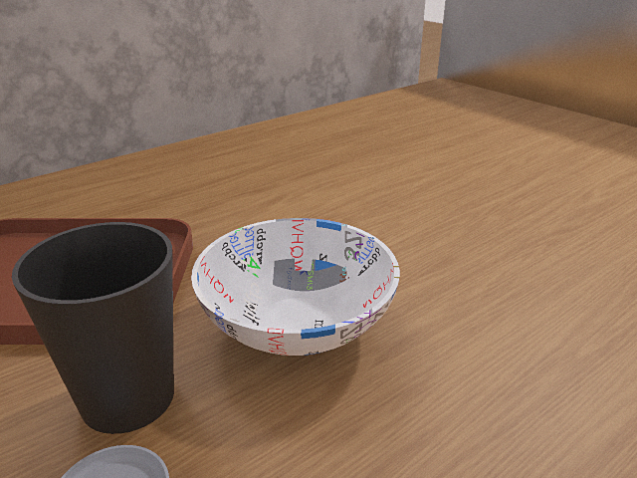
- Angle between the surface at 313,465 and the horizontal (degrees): 0
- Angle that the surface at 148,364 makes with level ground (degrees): 83
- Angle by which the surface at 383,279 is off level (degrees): 63
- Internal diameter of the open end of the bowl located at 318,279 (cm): 14.6
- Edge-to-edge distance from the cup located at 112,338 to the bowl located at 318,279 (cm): 2.3
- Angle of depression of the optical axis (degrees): 30
